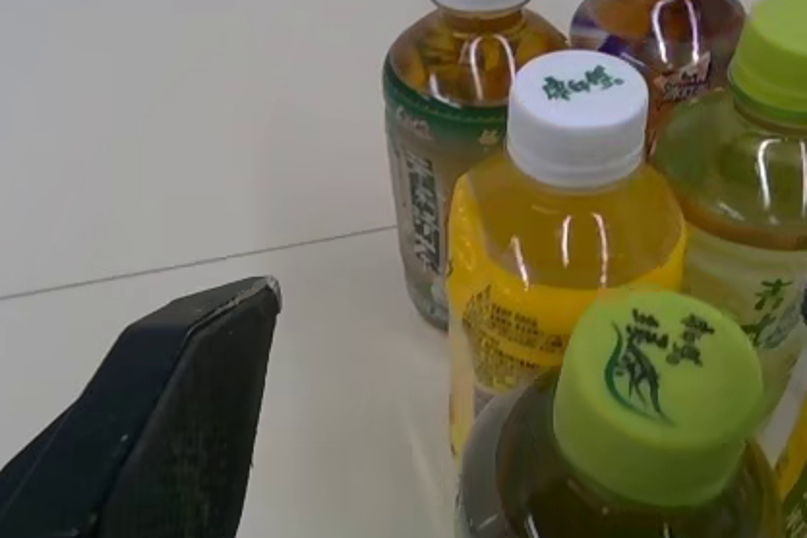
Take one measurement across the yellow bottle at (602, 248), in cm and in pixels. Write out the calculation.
Actual size ≈ 5.5 cm
Opposite edges: (452, 253), (684, 246)
Size in the image = √((684 − 452)² + (253 − 246)²) = 232 px
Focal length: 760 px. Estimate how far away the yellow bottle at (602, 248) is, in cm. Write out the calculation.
Depth = focal length × actual size ÷ size in the image = 760 × 5.5 ÷ 232 = 18.0 cm
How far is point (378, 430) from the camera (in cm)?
27.6
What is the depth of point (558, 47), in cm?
23.3
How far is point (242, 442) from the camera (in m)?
0.087
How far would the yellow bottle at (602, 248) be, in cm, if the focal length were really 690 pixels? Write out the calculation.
Depth = focal length × actual size ÷ size in the image = 690 × 5.5 ÷ 232 = 16.4 cm
